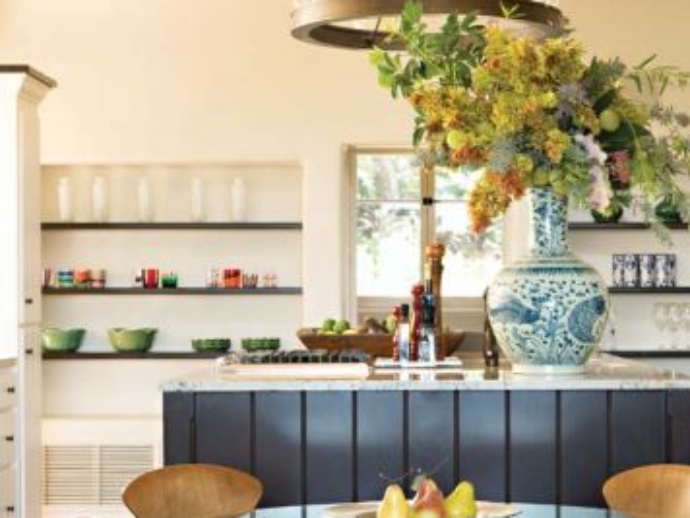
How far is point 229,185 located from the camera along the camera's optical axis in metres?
8.55

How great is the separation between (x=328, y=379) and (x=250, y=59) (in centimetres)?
431

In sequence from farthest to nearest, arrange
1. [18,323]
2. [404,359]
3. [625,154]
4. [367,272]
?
[367,272]
[18,323]
[404,359]
[625,154]

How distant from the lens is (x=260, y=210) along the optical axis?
8540 millimetres

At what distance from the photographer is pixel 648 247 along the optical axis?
27.5ft

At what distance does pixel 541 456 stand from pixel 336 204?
408 cm

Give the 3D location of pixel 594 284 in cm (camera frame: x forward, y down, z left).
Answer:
(430, 7, -72)

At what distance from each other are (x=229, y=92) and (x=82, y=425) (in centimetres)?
196

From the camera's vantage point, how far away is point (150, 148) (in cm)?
829

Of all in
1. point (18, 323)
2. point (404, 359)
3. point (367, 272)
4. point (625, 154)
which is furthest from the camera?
point (367, 272)

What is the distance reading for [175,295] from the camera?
27.8 ft

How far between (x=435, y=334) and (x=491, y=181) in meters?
1.00

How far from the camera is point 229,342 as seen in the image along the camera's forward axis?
836cm

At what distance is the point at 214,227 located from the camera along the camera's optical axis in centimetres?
831

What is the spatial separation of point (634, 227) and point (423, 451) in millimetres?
4342

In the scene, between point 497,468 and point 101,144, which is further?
point 101,144

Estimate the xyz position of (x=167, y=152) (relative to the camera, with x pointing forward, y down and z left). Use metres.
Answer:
(8.28, -0.58, 0.96)

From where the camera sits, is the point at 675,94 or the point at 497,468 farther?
the point at 675,94

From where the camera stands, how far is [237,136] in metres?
8.29

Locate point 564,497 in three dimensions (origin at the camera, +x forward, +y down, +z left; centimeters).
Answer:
(421, 68, -63)

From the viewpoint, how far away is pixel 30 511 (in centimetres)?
712

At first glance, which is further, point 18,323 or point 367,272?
point 367,272

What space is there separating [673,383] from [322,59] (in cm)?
451
